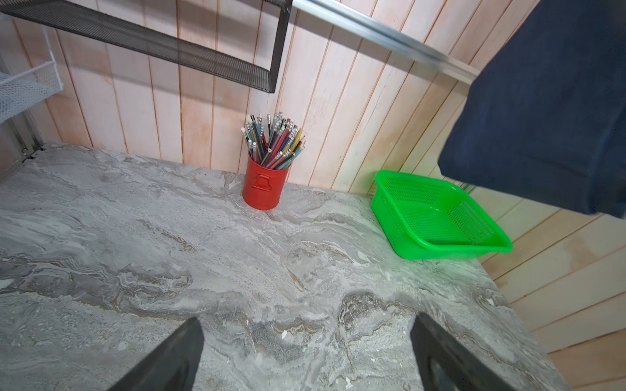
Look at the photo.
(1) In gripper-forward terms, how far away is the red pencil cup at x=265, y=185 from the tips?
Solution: Around 0.378 metres.
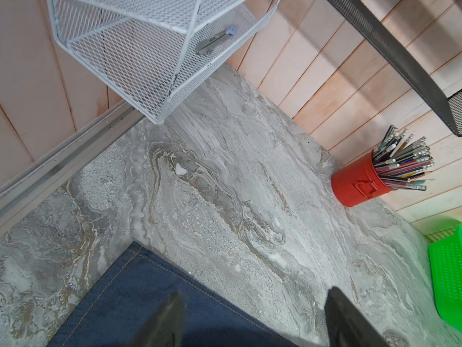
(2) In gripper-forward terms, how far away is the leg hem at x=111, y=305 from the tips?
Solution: Around 0.109 metres.
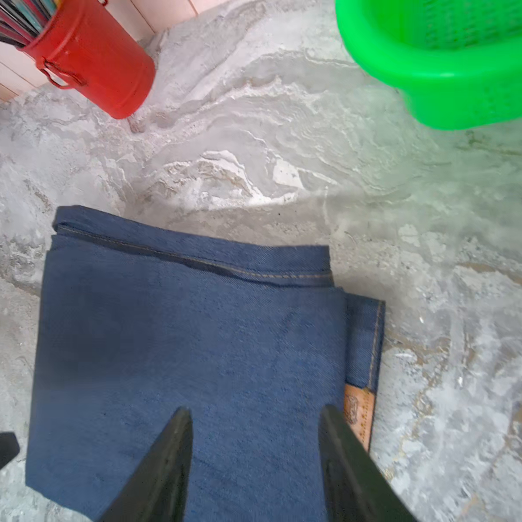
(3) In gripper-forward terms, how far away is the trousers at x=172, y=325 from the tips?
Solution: Around 0.121 metres.
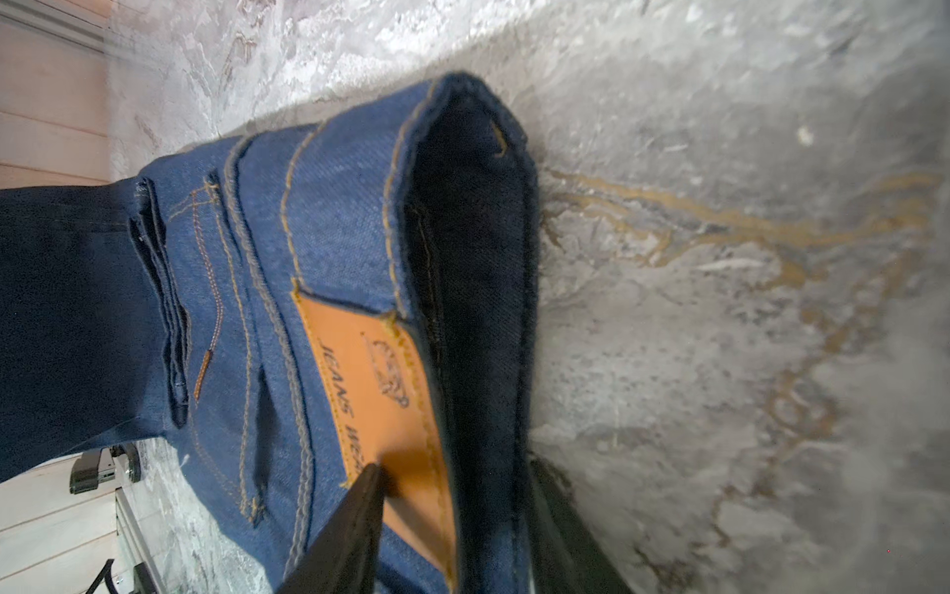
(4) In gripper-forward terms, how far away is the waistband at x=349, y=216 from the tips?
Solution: Around 0.012 metres.
